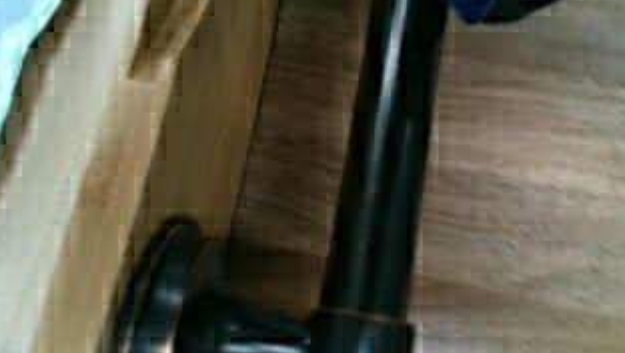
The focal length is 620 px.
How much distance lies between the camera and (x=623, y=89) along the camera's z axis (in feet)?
0.759

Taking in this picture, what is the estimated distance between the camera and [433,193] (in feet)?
0.728

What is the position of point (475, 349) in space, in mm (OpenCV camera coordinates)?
(55, 58, 206)

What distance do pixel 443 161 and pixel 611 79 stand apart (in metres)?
0.076

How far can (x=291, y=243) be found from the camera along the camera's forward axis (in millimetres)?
218

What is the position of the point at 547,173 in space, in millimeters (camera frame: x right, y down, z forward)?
(87, -1, 223)

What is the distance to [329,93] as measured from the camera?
0.235m

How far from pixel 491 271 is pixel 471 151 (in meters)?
0.045

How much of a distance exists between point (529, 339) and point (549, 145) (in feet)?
0.235

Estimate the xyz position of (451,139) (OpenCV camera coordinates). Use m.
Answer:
(0.052, -0.014, 0.228)

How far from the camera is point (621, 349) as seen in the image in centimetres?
20.4

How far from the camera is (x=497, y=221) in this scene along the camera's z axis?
218 millimetres

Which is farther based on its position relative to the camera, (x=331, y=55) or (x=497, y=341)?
(x=331, y=55)

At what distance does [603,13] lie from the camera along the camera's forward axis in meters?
0.241

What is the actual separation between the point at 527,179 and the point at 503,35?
0.196 feet

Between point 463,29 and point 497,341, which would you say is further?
point 463,29

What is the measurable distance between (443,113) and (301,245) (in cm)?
7.3

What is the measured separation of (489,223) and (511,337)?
0.131 ft

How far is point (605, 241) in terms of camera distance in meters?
0.215

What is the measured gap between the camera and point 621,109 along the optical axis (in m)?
0.229
